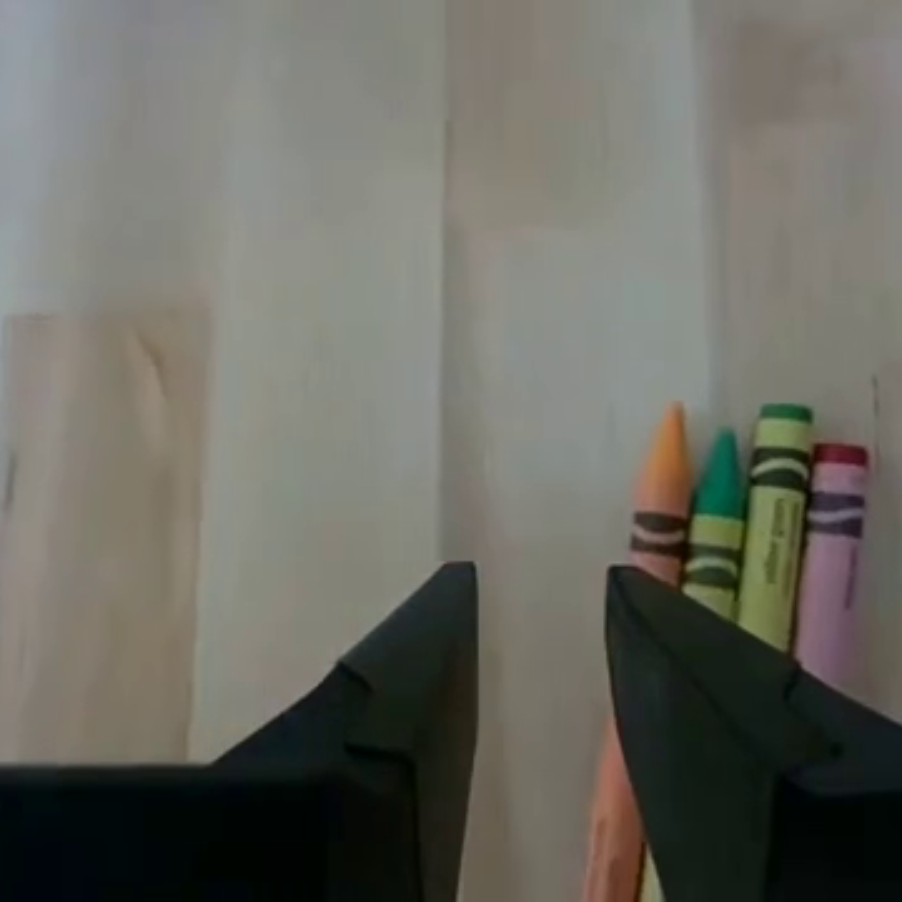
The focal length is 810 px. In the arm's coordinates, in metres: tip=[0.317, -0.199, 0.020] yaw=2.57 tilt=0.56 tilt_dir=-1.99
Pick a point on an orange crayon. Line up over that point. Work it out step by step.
Orange crayon: at (667, 472)
Spot straight below the gripper: (547, 604)
Error right in the image: about 0.020 m
Error up in the image: about 0.021 m
Image right, in the arm's axes = (cos(yaw), sin(yaw)) = (cos(2.57), sin(2.57)) = (-0.841, 0.541)
Image up, in the arm's axes = (-sin(yaw), cos(yaw)) = (-0.541, -0.841)
Move = error right * image right + error up * image up = 0.020 * (-0.841, 0.541) + 0.021 * (-0.541, -0.841) = (-0.028, -0.007) m
New position = tip + move = (0.317, -0.199) + (-0.028, -0.007) = (0.289, -0.206) m
Length of the move = sqrt((-0.028)^2 + (-0.007)^2) = 0.029 m
Lined up before the move (within 0.02 m)? 0.029 >= 0.02, so no
